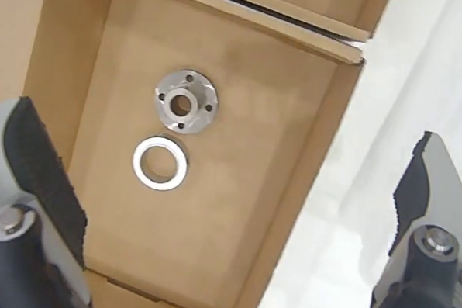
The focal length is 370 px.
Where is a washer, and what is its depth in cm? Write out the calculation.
Pixel: (151, 143)
Opposite edges: (132, 163), (187, 163)
Size in the image = 187 - 132 = 55 px
Real size: about 5.1 cm
Depth = focal length * real size / size in the image = 370 * 5.1 / 55 = 34.3 cm
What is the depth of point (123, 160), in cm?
35.0
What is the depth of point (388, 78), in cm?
30.0
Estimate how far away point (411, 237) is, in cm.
8.4
